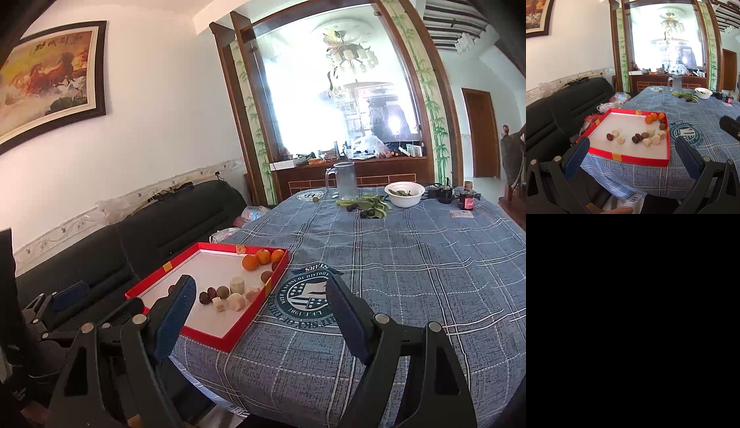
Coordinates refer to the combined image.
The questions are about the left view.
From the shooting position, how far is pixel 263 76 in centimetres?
145.8

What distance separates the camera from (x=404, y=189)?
578 mm

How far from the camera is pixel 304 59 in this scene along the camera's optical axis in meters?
1.207

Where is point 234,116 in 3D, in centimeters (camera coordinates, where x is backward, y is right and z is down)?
(-165.2, -24.3, -96.2)

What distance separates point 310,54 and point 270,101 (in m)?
0.568

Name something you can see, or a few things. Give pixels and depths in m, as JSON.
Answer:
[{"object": "jug", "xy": [344, 179], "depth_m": 0.676}, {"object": "table", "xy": [411, 280], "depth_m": 0.263}]

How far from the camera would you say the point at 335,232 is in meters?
0.505

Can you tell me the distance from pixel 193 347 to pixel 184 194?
1214 mm

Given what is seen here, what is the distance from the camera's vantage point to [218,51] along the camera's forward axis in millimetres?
1441

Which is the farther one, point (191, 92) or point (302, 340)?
point (191, 92)

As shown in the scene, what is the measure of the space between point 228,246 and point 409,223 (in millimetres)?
491

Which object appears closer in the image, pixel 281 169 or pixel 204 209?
pixel 204 209

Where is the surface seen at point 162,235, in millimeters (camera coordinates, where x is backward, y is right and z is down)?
(-1066, -570, 76)

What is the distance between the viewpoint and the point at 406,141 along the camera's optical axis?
3.531ft

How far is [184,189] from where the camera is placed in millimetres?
1370

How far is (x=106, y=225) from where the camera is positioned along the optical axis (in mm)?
926

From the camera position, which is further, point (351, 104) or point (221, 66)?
point (221, 66)

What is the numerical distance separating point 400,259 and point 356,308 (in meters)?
0.345
